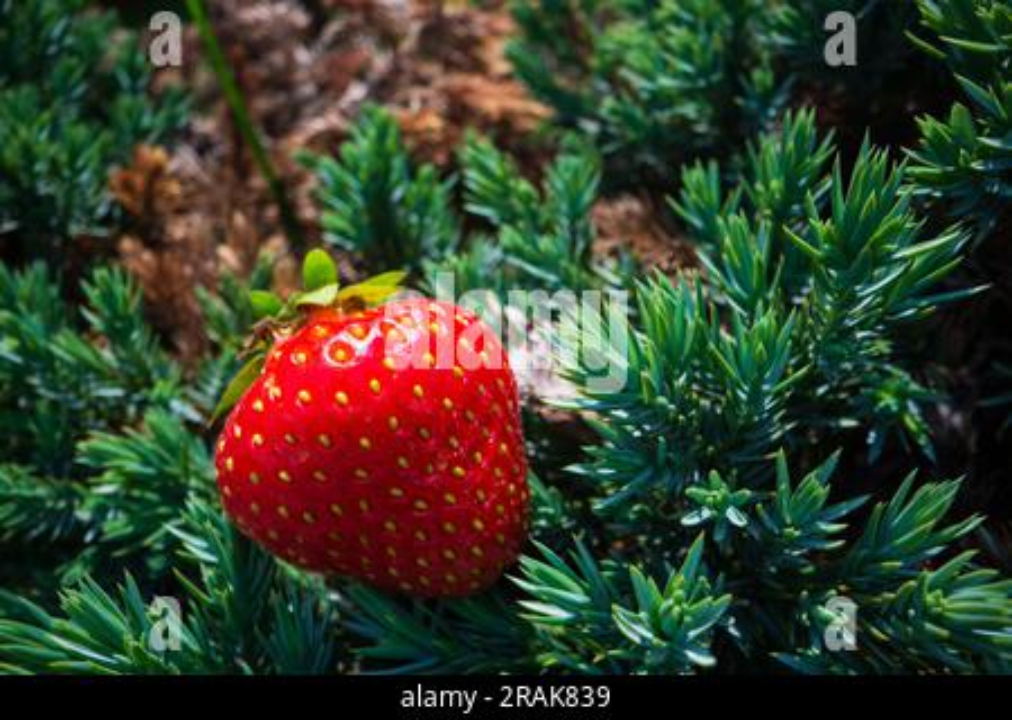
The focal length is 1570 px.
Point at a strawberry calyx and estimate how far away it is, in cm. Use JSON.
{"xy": [297, 313], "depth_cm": 19.1}
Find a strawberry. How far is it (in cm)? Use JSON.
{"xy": [383, 446], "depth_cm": 18.0}
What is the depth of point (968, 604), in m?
0.165
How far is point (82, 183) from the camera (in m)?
0.248
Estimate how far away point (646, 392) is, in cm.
17.2
